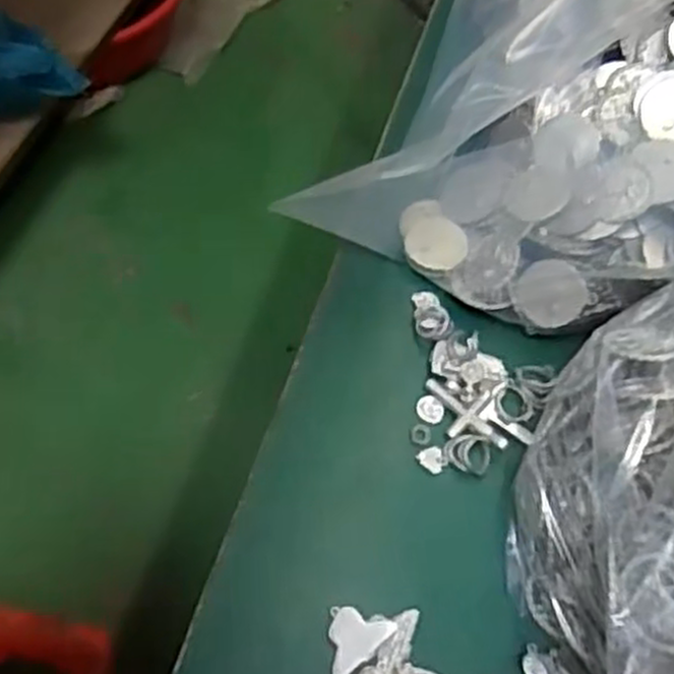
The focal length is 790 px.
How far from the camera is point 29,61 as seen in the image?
101.8 cm

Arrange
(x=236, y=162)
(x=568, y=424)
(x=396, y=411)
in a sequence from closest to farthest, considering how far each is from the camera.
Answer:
1. (x=568, y=424)
2. (x=396, y=411)
3. (x=236, y=162)

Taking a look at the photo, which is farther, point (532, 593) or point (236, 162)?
point (236, 162)

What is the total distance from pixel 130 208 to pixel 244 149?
21.8cm

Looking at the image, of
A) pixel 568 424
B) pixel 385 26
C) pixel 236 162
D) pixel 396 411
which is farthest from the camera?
pixel 385 26

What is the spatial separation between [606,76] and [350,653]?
1.146 ft

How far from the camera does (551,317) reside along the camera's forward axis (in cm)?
45.2

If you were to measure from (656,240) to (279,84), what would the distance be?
1074mm

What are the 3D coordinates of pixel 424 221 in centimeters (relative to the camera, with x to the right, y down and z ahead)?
(5.2, -7.3, 48.5)

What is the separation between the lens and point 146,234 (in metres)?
1.25

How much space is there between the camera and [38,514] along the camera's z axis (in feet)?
3.52

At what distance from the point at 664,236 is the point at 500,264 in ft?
0.29

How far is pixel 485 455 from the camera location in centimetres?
43.6

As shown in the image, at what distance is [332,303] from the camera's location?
46.9cm

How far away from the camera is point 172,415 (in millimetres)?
1149

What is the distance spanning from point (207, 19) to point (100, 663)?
1.14 m

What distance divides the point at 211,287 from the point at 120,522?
0.37m

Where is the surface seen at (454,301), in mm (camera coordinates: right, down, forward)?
(68, -23, 472)

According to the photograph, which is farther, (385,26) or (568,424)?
(385,26)

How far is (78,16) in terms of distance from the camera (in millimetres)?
1230

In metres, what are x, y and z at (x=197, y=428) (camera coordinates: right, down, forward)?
(-0.205, 0.128, 1.148)

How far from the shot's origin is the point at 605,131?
1.500 feet
